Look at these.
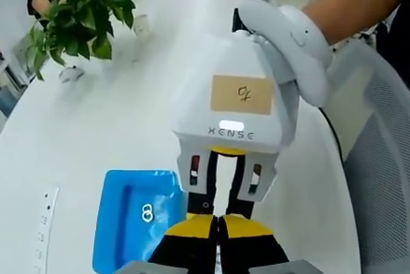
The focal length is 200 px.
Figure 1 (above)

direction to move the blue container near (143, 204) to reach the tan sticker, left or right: right
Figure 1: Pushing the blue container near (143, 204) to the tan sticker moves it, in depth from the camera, closer
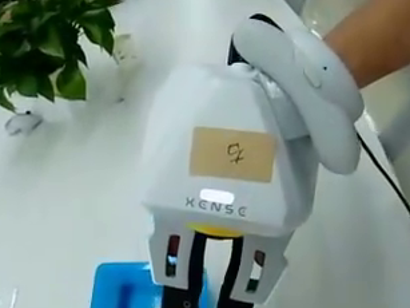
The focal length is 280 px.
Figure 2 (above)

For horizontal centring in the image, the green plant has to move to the right.
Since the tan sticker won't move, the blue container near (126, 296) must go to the right in the image to meet it.
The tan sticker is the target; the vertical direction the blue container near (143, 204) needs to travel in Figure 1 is up.
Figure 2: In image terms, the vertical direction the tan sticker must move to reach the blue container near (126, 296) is down.
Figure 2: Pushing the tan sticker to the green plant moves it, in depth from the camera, farther
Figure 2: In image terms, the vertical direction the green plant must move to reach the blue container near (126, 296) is down.
